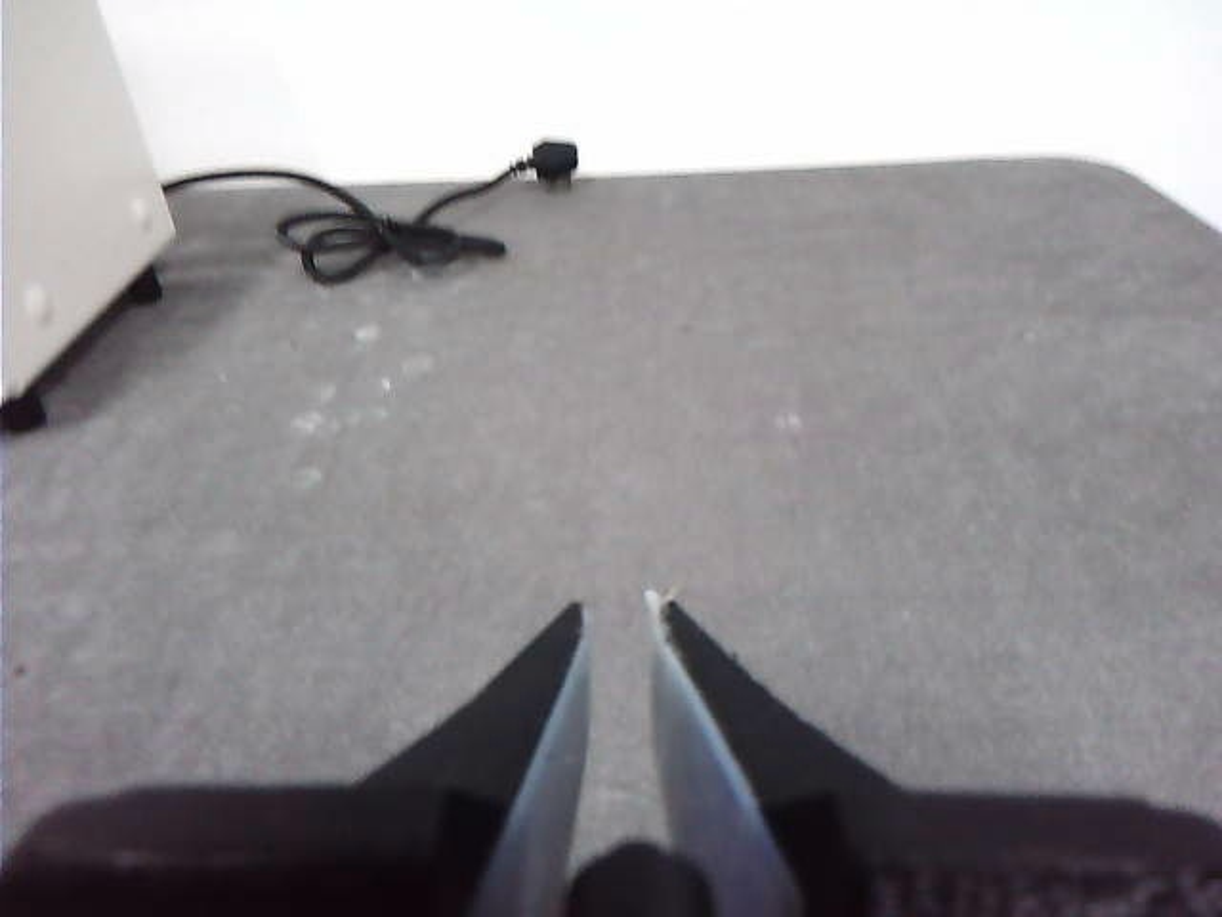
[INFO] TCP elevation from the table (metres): 0.131
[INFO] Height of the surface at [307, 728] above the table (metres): 0.000
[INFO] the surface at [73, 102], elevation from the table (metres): 0.126
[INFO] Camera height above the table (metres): 0.230
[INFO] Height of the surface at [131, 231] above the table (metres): 0.052
